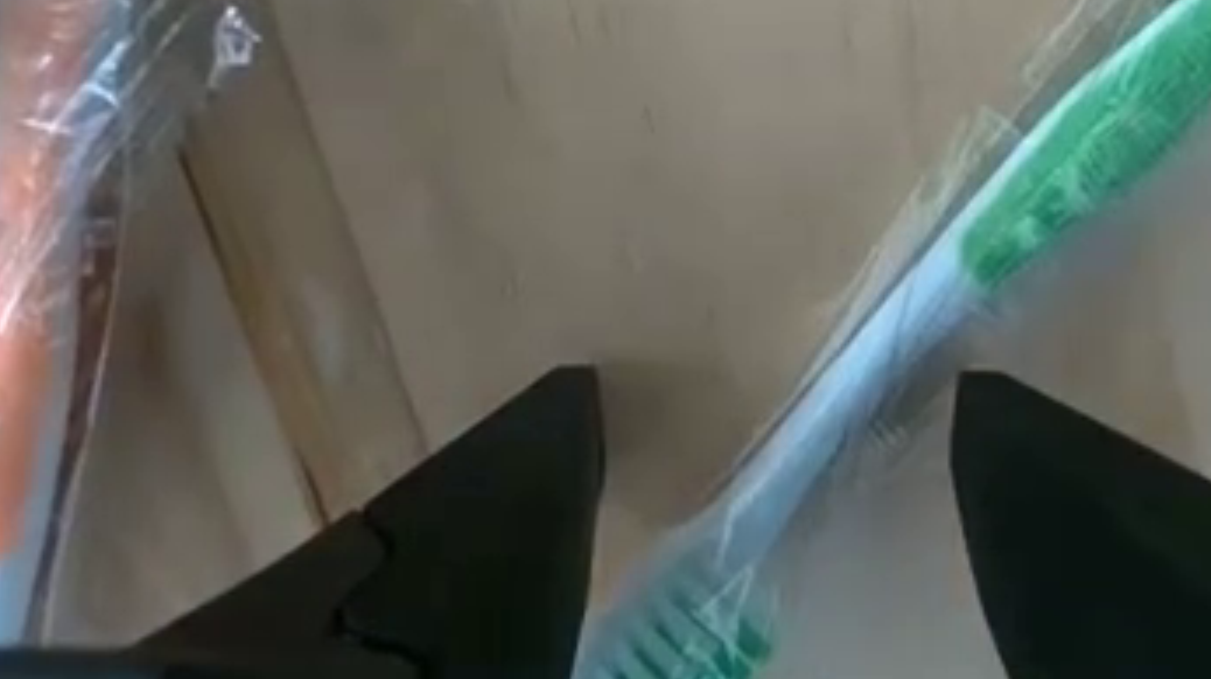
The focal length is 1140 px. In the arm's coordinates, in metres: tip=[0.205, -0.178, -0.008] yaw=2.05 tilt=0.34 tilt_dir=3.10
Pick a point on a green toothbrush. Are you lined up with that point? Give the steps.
Green toothbrush: pixel (680, 645)
Where the gripper would land: (780, 440)
Offset right in the image ~ -0.011 m
Offset up in the image ~ -0.018 m
Image right, in the arm's axes = (cos(yaw), sin(yaw)) = (cos(2.05), sin(2.05)) = (-0.461, 0.887)
Image up, in the arm's axes = (-sin(yaw), cos(yaw)) = (-0.887, -0.461)
Move = offset right * image right + offset up * image up = -0.011 * (-0.461, 0.887) + (-0.018) * (-0.887, -0.461) = (0.021, -0.001) m
Goal = tip + move = (0.205, -0.178) + (0.021, -0.001) = (0.226, -0.179) m
Length of the move = sqrt(0.021**2 + (-0.001)**2) = 0.021 m
Lined up (within 0.02 m)? 0.021 >= 0.02, so no
